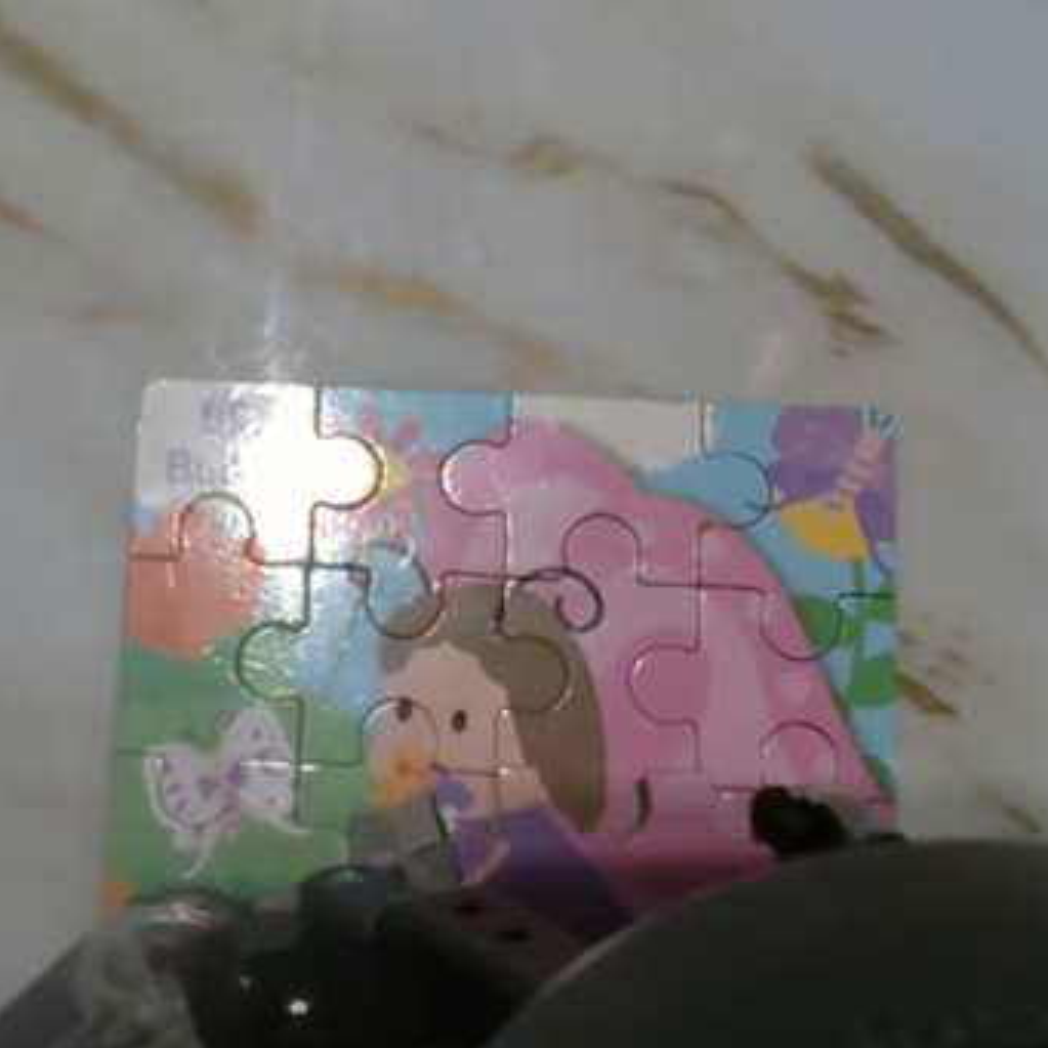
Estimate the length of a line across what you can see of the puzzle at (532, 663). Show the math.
True span ≈ 12.0 cm
Opposite edges: (124, 647), (894, 679)
Span in pixels = √((894 − 124)² + (679 − 647)²) = 771 px
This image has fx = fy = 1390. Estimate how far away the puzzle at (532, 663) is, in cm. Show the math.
Distance = focal length × true span ÷ span in pixels = 1390 × 12.0 ÷ 771 = 21.6 cm
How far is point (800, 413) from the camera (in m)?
0.22
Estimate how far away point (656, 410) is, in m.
0.22
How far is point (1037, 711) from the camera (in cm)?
21.5
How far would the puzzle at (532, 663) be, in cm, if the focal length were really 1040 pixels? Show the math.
Distance = focal length × true span ÷ span in pixels = 1040 × 12.0 ÷ 771 = 16.2 cm
